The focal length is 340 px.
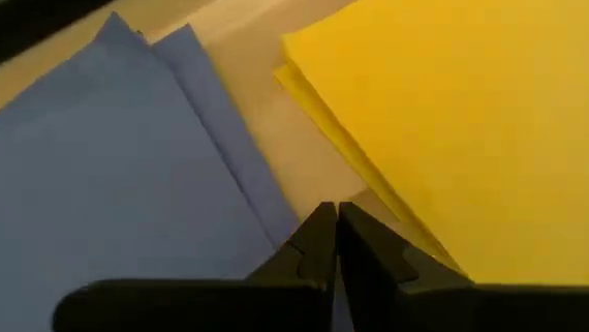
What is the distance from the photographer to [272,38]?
0.156 meters

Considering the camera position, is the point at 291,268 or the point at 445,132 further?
the point at 445,132

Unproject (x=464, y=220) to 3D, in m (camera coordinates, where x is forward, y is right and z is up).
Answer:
(0.117, 0.061, -0.020)

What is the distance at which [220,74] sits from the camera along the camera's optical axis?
15.1 centimetres

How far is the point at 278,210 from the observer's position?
0.408 feet

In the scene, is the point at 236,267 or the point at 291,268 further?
the point at 236,267

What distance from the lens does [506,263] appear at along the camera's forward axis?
0.363 feet

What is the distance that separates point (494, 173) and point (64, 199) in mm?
165

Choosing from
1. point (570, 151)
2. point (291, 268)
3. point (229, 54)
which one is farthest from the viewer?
point (229, 54)

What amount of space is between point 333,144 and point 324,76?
0.029m

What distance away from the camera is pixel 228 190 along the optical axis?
128 mm

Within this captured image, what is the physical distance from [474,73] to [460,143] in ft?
0.108

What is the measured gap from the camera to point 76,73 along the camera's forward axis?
147mm

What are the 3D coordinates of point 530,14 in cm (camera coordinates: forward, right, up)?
(14.1, 10.4, 6.6)

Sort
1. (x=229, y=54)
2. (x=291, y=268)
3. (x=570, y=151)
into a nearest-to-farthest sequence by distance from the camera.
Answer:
(x=291, y=268) → (x=570, y=151) → (x=229, y=54)

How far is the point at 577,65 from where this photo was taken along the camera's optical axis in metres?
0.131

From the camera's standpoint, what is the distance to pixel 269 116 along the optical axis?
142mm

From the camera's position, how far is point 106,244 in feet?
0.417

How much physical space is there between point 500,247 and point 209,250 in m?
0.103

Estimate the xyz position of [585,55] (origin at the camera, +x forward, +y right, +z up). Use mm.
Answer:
(132, 120, 46)

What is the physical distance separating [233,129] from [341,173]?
4.7 centimetres

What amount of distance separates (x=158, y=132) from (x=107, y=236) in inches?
1.72
